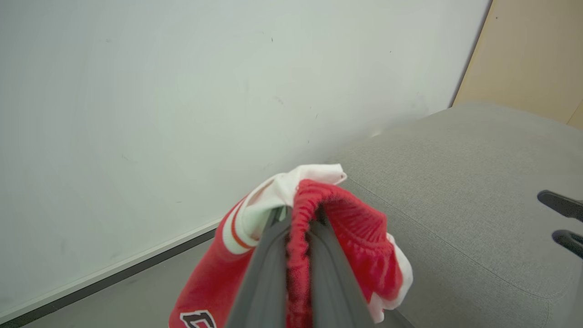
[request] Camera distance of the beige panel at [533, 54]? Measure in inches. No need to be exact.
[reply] Around 44 in
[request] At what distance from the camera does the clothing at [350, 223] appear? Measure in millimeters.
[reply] Around 104 mm
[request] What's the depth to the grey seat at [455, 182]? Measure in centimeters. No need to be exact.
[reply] Around 49 cm
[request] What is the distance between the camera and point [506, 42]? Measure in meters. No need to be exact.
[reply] Around 1.19 m
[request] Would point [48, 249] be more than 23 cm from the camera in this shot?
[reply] Yes
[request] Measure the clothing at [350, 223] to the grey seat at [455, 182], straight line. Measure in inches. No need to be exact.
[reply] Around 20 in
